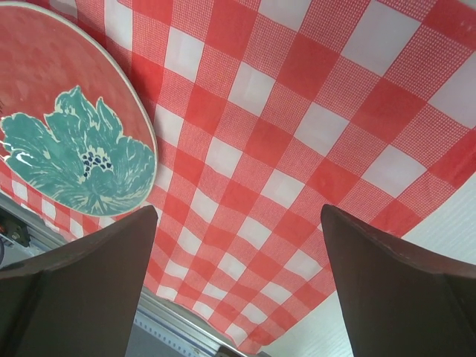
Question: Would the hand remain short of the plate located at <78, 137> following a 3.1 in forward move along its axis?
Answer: Yes.

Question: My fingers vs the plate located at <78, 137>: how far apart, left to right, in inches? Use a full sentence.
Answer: Measured sideways from the fingers, the position of the plate located at <78, 137> is 6.5 in left.

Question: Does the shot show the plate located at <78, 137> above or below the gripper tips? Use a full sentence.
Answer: The plate located at <78, 137> appears above the gripper tips in the shot.

